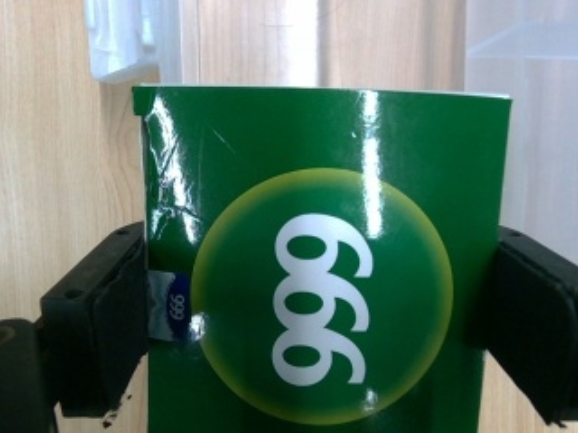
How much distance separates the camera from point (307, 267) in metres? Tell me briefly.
0.078 m, roughly.
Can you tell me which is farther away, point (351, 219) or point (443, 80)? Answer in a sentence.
My answer is point (443, 80).
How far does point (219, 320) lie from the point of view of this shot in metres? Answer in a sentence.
Its depth is about 0.081 m.
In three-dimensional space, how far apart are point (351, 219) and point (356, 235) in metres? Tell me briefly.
Best guess: 0.003 m.
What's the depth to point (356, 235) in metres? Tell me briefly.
Maybe 0.078 m.
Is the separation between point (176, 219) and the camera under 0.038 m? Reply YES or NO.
NO.
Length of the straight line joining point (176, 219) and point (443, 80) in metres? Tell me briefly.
Straight line: 0.241 m.
